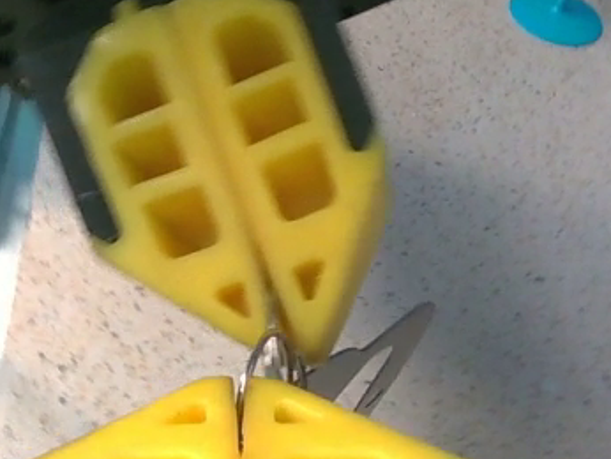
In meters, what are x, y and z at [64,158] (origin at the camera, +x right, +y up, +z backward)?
(-0.039, 0.011, -0.108)

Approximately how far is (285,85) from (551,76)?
1.528ft

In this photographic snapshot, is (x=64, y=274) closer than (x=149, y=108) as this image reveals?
No

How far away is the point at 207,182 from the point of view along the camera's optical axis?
4.28 inches

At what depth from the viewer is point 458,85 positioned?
505mm

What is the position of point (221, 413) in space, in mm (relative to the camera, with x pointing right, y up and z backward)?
(-10, -21, -82)

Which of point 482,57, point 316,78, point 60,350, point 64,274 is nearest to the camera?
point 316,78

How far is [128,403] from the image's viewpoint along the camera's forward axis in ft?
1.107

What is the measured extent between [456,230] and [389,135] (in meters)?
0.081

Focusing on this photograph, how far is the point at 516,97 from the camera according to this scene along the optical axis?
50.6 cm

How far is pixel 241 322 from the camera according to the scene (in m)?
0.111

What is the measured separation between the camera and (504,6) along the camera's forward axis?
569 millimetres

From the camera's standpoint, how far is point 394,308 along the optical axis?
391 mm

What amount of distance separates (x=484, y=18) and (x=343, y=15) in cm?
43.1

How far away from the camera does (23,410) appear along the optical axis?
12.85 inches

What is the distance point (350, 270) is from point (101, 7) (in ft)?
0.200

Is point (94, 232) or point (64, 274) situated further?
point (64, 274)

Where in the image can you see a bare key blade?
(401, 343)
